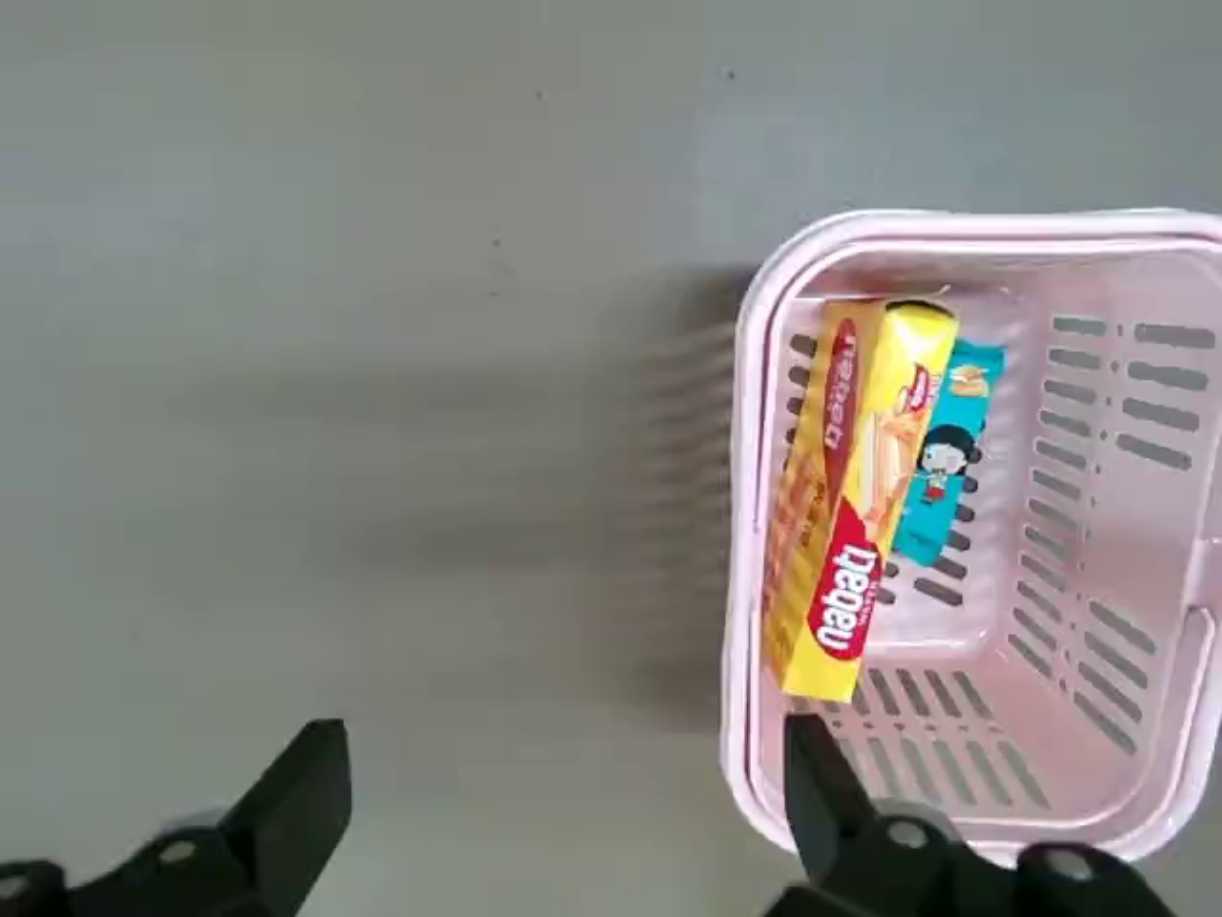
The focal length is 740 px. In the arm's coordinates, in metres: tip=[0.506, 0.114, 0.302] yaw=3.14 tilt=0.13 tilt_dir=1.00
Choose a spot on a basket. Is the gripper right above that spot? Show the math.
Basket: pixel (1037, 702)
Going straight down, the gripper lands at: (636, 441)
Error right in the image: about 0.220 m
Error up in the image: about -0.131 m
Image right, in the arm's axes = (cos(yaw), sin(yaw)) = (cos(3.14), sin(3.14)) = (-1.000, 0.002)
Image up, in the arm's axes = (-sin(yaw), cos(yaw)) = (-0.002, -1.000)
Move = error right * image right + error up * image up = 0.220 * (-1.000, 0.002) + (-0.131) * (-0.002, -1.000) = (-0.220, 0.131) m
Target = tip + move = (0.506, 0.114) + (-0.220, 0.131) = (0.286, 0.245) m
Distance to move = sqrt((-0.220)^2 + 0.131^2) = 0.256 m
Lined up (within 0.02 m)? 0.256 >= 0.02, so no
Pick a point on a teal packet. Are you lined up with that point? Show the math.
Teal packet: pixel (974, 371)
Going straight down, the gripper lands at: (636, 441)
Error right in the image: about 0.181 m
Error up in the image: about 0.045 m
Image right, in the arm's axes = (cos(yaw), sin(yaw)) = (cos(3.14), sin(3.14)) = (-1.000, 0.002)
Image up, in the arm's axes = (-sin(yaw), cos(yaw)) = (-0.002, -1.000)
Move = error right * image right + error up * image up = 0.181 * (-1.000, 0.002) + 0.045 * (-0.002, -1.000) = (-0.181, -0.045) m
Target = tip + move = (0.506, 0.114) + (-0.181, -0.045) = (0.325, 0.069) m
Distance to move = sqrt((-0.181)^2 + (-0.045)^2) = 0.187 m
Lined up (within 0.02 m)? 0.187 >= 0.02, so no
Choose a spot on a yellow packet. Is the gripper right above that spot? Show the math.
Yellow packet: pixel (884, 348)
Going straight down, the gripper lands at: (636, 441)
Error right in the image: about 0.116 m
Error up in the image: about 0.062 m
Image right, in the arm's axes = (cos(yaw), sin(yaw)) = (cos(3.14), sin(3.14)) = (-1.000, 0.002)
Image up, in the arm's axes = (-sin(yaw), cos(yaw)) = (-0.002, -1.000)
Move = error right * image right + error up * image up = 0.116 * (-1.000, 0.002) + 0.062 * (-0.002, -1.000) = (-0.116, -0.062) m
Target = tip + move = (0.506, 0.114) + (-0.116, -0.062) = (0.390, 0.052) m
Distance to move = sqrt((-0.116)^2 + (-0.062)^2) = 0.132 m
Lined up (within 0.02 m)? 0.132 >= 0.02, so no
